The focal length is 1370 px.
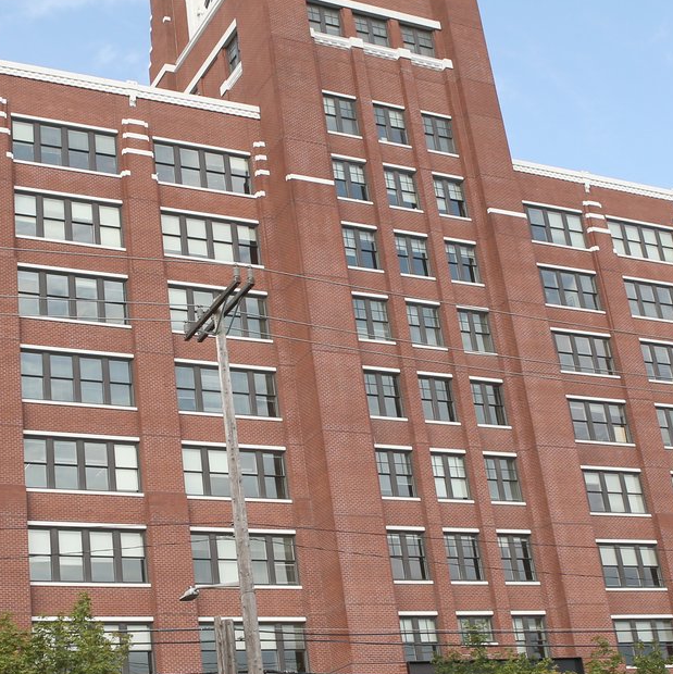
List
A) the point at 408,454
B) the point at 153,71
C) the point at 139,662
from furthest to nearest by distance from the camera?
1. the point at 153,71
2. the point at 408,454
3. the point at 139,662

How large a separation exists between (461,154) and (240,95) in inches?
372

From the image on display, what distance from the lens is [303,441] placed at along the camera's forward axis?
48.4m

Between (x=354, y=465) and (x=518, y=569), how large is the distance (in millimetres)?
7709

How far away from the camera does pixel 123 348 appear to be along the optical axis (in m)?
46.9

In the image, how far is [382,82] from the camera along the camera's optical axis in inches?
2238

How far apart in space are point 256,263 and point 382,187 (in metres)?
6.39

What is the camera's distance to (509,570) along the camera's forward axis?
49558 mm

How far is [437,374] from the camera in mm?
51747

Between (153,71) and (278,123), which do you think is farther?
(153,71)

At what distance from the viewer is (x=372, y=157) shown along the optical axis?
54.5m

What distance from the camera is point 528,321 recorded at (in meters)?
54.2

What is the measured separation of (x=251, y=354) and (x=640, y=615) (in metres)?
18.0

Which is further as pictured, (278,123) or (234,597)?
(278,123)

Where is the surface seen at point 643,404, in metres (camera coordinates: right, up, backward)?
(12.80, -2.84, -56.42)

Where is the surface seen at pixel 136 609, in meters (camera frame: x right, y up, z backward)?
(-6.20, -8.47, -42.86)

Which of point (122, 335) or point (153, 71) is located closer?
point (122, 335)

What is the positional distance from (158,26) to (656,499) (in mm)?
33293

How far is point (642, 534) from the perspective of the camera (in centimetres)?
5361

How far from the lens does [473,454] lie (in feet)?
167

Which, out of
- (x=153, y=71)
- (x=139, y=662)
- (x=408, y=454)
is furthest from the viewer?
(x=153, y=71)

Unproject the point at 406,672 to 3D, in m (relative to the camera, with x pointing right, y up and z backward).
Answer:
(2.28, -11.01, -44.67)

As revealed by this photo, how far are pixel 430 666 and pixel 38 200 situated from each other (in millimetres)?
20851
